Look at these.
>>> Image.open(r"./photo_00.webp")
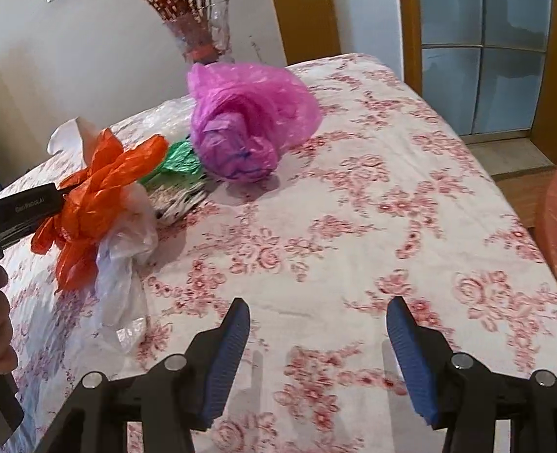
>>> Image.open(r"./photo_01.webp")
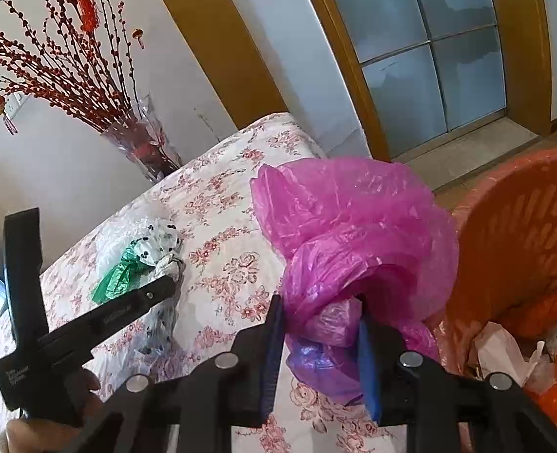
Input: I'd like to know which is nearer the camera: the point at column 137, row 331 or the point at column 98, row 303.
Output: point at column 137, row 331
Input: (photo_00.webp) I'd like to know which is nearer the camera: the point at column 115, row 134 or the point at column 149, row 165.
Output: point at column 149, row 165
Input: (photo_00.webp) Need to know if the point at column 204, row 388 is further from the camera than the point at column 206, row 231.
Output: no
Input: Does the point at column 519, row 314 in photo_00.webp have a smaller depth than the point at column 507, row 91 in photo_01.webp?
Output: yes
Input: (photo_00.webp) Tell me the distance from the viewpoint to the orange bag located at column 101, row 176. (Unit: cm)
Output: 17.7
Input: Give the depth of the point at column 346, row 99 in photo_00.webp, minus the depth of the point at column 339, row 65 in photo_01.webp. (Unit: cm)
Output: -49.5
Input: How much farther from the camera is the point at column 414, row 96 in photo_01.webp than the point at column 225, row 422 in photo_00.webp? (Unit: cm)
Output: 107.3
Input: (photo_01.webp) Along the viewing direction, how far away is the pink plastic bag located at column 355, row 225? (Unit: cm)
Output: 10.9
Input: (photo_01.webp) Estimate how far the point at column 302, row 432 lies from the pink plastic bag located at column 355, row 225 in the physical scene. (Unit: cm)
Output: 11.6
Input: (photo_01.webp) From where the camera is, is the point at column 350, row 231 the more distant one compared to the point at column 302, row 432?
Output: no
